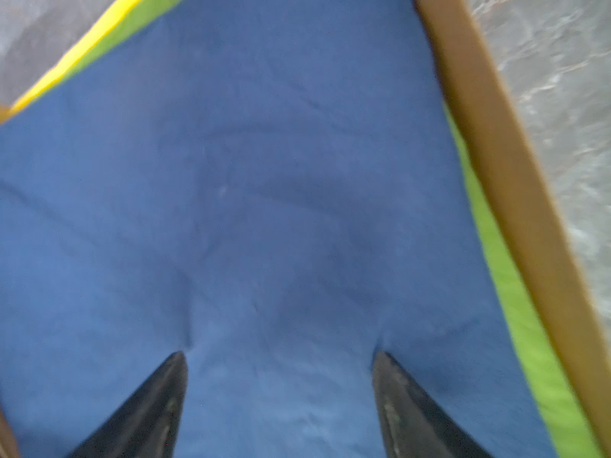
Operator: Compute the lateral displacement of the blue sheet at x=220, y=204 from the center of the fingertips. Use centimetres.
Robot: 1.9 centimetres left
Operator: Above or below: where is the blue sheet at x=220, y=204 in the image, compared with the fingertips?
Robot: above
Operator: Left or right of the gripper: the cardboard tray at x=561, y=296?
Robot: right
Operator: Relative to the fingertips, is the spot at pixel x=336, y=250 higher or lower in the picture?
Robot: higher
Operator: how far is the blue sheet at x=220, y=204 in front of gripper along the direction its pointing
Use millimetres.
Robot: 20 millimetres
